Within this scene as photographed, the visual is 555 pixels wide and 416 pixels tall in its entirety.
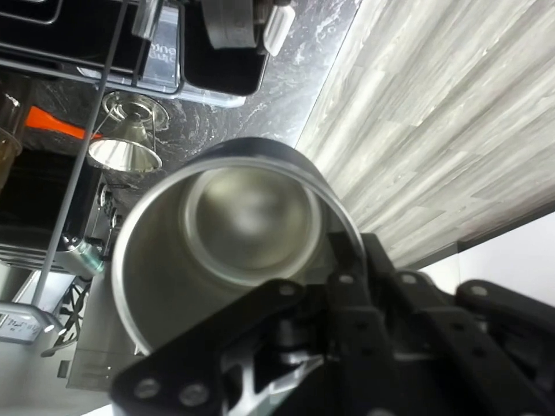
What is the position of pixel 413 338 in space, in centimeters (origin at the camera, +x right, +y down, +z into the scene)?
(3.5, 3.3, 10.7)

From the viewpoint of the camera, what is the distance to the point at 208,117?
0.66 metres

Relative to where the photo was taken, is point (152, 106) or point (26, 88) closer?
point (26, 88)

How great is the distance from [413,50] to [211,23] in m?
1.61

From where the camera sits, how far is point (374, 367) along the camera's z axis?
8.2cm

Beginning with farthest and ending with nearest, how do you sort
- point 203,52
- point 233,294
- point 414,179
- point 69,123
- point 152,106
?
point 414,179 > point 69,123 > point 152,106 > point 203,52 > point 233,294

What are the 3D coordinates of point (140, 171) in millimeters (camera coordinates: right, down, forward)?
(-217, -58, 674)

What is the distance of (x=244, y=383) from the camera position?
0.337 ft

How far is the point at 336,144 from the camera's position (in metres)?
2.29

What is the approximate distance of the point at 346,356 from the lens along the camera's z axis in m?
0.09

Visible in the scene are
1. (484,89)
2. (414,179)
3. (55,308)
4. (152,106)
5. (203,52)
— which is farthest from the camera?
(414,179)

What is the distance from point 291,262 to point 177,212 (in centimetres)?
6.3

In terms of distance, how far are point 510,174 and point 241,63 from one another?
2485 mm

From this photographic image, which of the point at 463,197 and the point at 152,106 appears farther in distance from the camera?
the point at 463,197

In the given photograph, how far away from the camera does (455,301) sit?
0.397 ft

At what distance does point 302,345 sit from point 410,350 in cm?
3.1

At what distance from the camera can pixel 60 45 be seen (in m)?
0.34

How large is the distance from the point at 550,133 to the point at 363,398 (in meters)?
2.37

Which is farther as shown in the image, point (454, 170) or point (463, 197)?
point (463, 197)

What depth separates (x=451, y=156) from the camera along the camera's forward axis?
2.29 m

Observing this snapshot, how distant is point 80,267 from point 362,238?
89.5 centimetres

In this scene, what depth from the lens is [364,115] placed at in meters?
2.03

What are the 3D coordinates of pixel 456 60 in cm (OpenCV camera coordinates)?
(69.5, -57.4, 165.0)
